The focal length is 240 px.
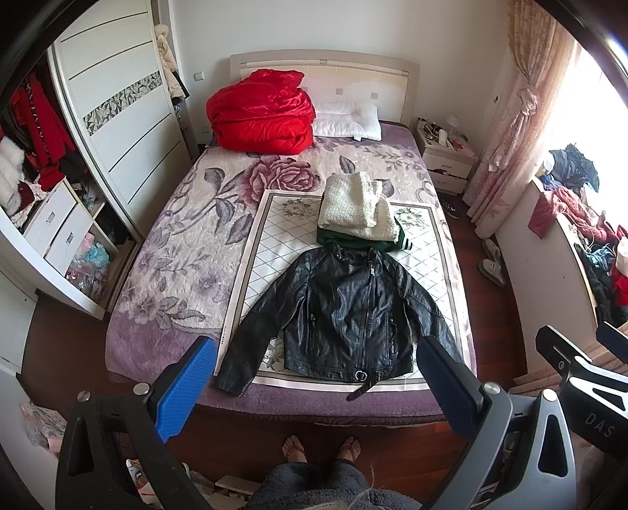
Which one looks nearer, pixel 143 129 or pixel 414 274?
pixel 414 274

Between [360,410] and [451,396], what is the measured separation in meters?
0.332

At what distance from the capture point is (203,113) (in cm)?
102.9

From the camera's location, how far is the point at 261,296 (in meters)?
0.465

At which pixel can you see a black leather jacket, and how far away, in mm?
(337,309), 440 mm

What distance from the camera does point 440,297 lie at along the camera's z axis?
0.468 m

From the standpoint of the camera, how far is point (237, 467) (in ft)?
1.651

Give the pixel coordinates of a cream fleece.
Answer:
(353, 206)

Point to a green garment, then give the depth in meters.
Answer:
[334, 237], 0.520 meters

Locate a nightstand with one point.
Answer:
[448, 161]

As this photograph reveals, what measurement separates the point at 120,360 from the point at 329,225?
0.556 meters

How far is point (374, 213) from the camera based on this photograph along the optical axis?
50.7 centimetres

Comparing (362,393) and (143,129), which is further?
(143,129)

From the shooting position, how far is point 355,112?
2.785 feet

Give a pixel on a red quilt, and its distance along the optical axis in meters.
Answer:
[263, 114], 0.664 meters

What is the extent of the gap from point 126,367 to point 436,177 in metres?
1.321

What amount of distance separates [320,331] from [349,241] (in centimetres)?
20.5

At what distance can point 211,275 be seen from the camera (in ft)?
1.630

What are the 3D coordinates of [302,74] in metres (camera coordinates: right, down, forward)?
(-0.049, -0.782, 0.769)

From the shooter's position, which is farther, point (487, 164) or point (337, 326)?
point (487, 164)

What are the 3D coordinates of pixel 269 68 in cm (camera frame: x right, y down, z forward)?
(-19.4, -85.0, 77.9)

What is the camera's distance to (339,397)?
359 mm

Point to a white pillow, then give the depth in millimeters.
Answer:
(349, 119), 835 millimeters
